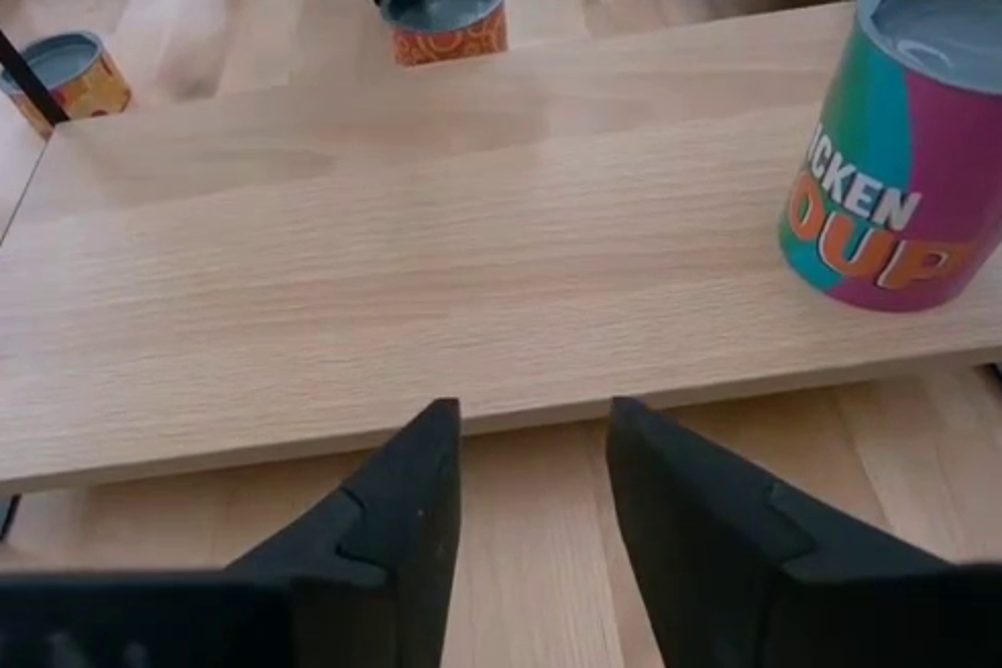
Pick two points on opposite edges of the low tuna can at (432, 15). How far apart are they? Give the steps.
True span ≈ 5.8 cm
Endpoints: (389, 22), (502, 5)
Span in the image = sqrt((502 - 389)^2 + (22 - 5)^2) = 114 px
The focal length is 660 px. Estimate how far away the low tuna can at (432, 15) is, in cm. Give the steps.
Distance = focal length * true span / span in the image = 660 * 5.8 / 114 = 33.6 cm
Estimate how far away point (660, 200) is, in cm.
26.0
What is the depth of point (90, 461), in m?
0.216
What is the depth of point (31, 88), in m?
0.321
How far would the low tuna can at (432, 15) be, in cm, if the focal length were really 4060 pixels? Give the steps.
Distance = focal length * true span / span in the image = 4060 * 5.8 / 114 = 206.6 cm
